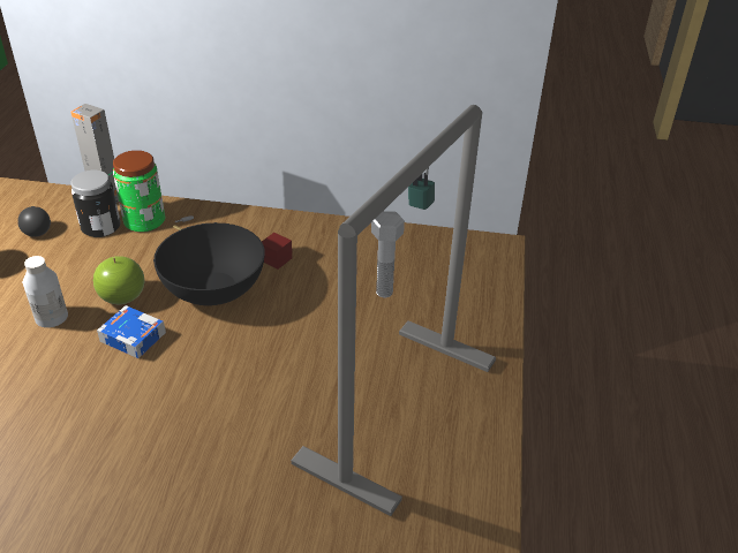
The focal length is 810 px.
Euclidean the bottle at pixel (44, 293)–the jar at pixel (95, 203): 0.24 meters.
the cube at pixel (277, 250) → the spot at (62, 177) length: 0.90 meters.
the bottle at pixel (44, 293) depth from viewpoint: 1.28 meters.
the cube at pixel (277, 250) depth from viewpoint: 1.43 meters.
shallower of the spot at (622, 470) and the box at pixel (95, 141): The box at pixel (95, 141).
nearest to cam (the jar at pixel (95, 203)|the spot at (347, 476)): The spot at (347, 476).
the box at pixel (95, 141) to the spot at (221, 289) dist: 0.43 meters.
